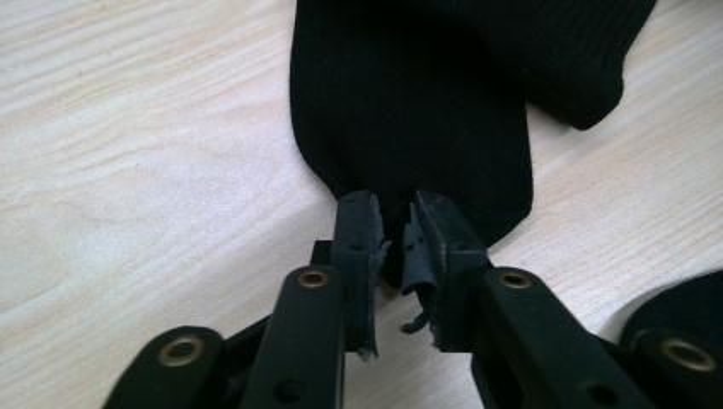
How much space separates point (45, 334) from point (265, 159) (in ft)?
0.258

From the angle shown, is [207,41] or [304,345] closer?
[304,345]

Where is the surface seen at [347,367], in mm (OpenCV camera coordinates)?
(-4, 46, 103)

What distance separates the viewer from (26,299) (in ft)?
0.343

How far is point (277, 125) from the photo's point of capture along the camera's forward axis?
122mm

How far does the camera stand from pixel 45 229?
0.361ft

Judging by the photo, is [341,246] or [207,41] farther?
[207,41]

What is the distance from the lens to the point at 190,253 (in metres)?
0.110

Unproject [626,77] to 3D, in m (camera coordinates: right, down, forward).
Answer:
(0.098, -0.046, 0.134)

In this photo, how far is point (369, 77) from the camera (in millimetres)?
124

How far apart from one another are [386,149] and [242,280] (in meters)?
0.057

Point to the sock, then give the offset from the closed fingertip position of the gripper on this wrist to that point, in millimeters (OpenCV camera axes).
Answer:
(410, 103), offset (6, -40, 10)

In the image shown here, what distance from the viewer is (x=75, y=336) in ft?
0.336

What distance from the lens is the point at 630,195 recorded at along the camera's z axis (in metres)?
0.121

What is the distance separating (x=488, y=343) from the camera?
0.069 metres

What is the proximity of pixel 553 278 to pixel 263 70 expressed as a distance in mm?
117

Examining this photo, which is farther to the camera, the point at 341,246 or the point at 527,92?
the point at 527,92

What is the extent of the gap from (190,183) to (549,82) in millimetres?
117
